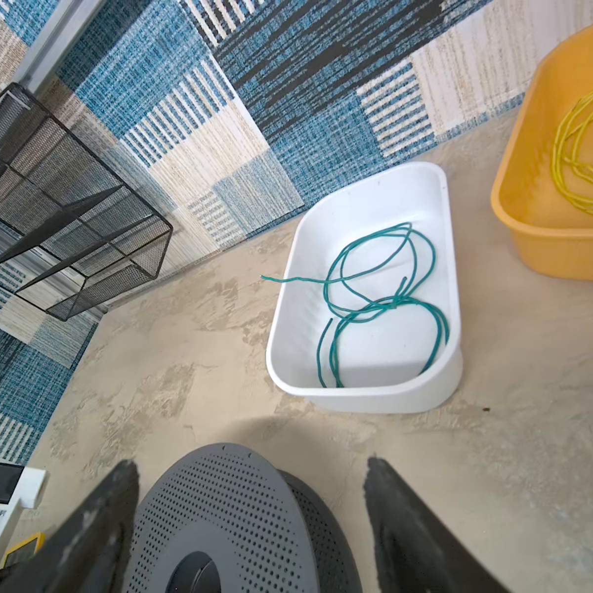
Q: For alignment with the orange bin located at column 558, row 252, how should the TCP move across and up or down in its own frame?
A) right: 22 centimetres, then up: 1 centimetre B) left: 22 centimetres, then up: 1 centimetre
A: A) right: 22 centimetres, then up: 1 centimetre
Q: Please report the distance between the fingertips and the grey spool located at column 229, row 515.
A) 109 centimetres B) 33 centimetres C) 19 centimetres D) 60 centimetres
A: C) 19 centimetres
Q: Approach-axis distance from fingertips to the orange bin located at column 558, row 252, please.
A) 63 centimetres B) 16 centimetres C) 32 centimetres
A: B) 16 centimetres
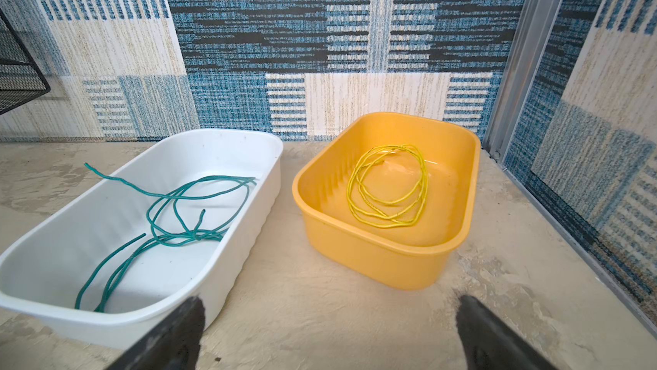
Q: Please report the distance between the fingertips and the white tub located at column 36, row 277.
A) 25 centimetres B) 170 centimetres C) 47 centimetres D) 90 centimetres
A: A) 25 centimetres
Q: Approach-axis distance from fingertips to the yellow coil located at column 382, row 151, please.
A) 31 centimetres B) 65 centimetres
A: A) 31 centimetres
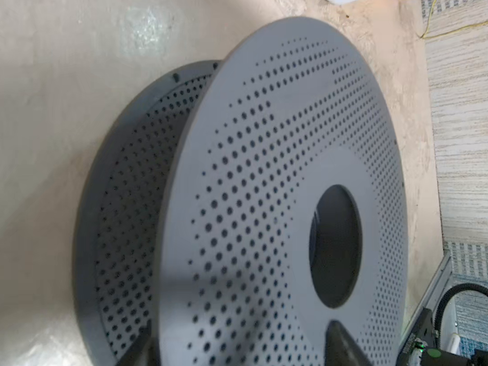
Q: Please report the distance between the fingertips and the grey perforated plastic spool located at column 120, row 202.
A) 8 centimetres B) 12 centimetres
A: A) 8 centimetres
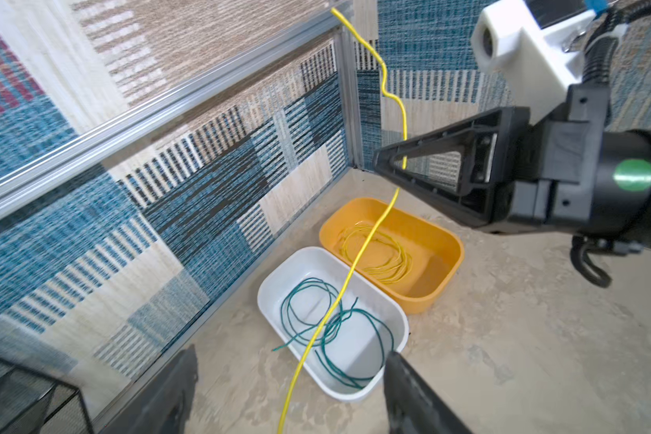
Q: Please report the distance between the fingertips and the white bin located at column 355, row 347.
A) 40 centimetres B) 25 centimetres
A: A) 40 centimetres
